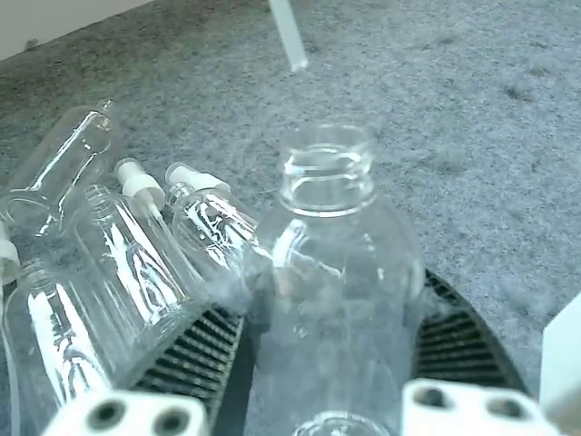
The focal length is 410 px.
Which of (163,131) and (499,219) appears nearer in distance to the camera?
(499,219)

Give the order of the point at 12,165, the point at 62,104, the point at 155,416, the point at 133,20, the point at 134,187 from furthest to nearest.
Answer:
the point at 133,20, the point at 62,104, the point at 12,165, the point at 134,187, the point at 155,416

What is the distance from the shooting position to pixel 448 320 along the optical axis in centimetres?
9.8

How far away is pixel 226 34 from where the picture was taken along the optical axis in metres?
0.422

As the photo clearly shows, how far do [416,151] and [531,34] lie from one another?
234 mm

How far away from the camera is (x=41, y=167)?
291 millimetres

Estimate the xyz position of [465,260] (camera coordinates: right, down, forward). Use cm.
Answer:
(9.9, 2.4, 23.2)

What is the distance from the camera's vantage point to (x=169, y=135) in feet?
1.026

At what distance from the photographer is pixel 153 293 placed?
0.218 meters

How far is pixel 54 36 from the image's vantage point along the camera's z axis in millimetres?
421

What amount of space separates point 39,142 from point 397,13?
37.6 centimetres

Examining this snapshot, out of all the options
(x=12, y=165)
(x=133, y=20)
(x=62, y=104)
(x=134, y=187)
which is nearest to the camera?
(x=134, y=187)

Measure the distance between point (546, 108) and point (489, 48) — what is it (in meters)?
0.101

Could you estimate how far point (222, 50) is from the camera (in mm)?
400

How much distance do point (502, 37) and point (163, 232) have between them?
1.244 ft

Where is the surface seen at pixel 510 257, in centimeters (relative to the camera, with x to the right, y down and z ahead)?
(12.5, 2.3, 23.3)

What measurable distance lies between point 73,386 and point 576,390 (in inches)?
8.25

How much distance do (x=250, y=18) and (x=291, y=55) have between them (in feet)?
0.312

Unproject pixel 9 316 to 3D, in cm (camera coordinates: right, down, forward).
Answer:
(-14.7, 5.2, 21.4)

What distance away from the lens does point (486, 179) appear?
0.275m

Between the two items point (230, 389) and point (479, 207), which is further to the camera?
point (479, 207)

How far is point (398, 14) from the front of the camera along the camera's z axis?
0.447 meters

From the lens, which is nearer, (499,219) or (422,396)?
(422,396)
